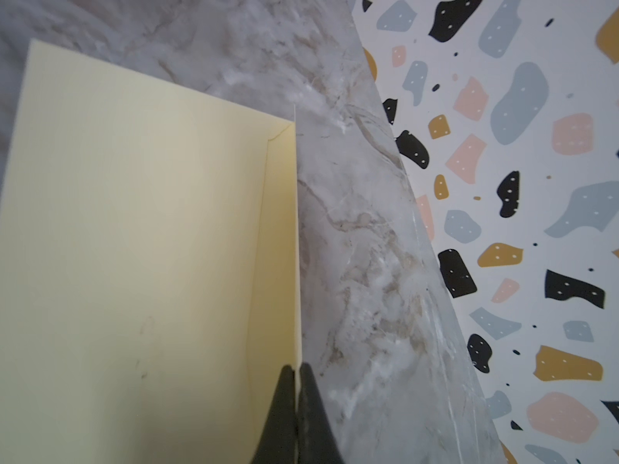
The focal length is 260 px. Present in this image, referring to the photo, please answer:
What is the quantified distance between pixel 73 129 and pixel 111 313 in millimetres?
67

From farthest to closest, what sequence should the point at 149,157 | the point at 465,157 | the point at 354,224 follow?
the point at 465,157, the point at 354,224, the point at 149,157

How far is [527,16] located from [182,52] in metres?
0.28

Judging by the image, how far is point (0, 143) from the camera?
82 mm

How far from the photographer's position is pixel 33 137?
8.7 centimetres

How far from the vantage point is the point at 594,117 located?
222 mm

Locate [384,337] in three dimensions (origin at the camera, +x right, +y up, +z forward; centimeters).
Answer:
(5.7, -7.7, 20.7)

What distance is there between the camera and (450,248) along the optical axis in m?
0.32

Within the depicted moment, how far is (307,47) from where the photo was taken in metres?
0.21

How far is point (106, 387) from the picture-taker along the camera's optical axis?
88 millimetres

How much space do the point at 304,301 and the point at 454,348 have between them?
21.8 cm

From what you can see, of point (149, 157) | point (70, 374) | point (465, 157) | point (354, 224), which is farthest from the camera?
point (465, 157)

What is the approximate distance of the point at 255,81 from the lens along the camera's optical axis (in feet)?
0.55

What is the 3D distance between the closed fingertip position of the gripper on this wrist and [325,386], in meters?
0.07

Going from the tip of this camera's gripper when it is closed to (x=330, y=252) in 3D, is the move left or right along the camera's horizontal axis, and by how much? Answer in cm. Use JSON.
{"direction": "right", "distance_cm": 2.0}

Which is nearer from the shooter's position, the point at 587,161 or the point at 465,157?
the point at 587,161

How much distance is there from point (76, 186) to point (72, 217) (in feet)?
0.04

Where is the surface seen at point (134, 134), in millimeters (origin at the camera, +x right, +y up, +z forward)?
(-76, 40, 109)

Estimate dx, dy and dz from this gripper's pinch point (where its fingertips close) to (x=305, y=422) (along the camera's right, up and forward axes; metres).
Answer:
(0.005, 0.003, -0.027)

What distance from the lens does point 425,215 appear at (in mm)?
328

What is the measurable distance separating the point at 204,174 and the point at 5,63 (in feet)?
0.24

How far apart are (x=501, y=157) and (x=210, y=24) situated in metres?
0.28

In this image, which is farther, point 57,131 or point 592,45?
point 592,45

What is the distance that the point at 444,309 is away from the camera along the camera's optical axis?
0.29 m

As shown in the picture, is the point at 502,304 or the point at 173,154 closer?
the point at 173,154

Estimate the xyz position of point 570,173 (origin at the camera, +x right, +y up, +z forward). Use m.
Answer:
(0.228, 0.049, 0.241)

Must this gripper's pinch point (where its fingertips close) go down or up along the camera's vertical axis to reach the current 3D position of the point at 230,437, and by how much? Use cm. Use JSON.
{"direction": "down", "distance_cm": 3.3}
